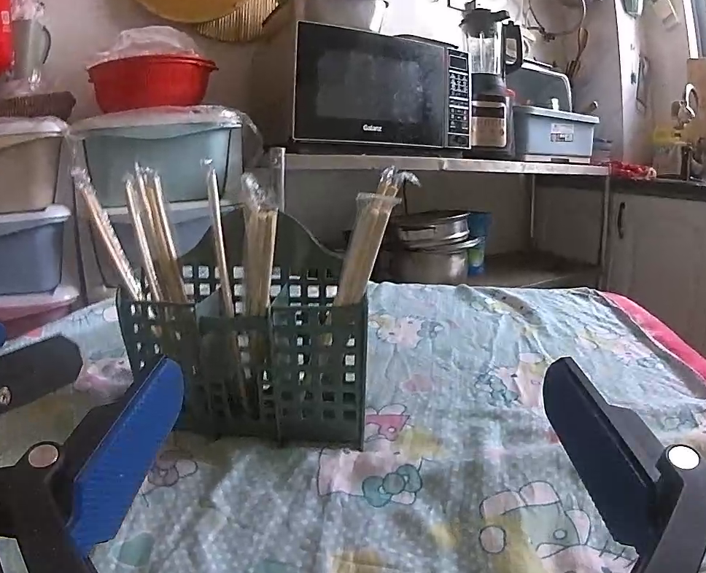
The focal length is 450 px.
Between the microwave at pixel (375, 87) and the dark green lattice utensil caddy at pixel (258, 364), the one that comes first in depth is the dark green lattice utensil caddy.
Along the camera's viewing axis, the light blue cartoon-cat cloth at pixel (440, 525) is 225 mm out.
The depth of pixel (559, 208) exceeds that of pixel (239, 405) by 1268 mm.
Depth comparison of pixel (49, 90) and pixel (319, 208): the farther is pixel (319, 208).
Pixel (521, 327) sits 522 mm from the camera.
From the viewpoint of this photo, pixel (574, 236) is 1521 mm away.
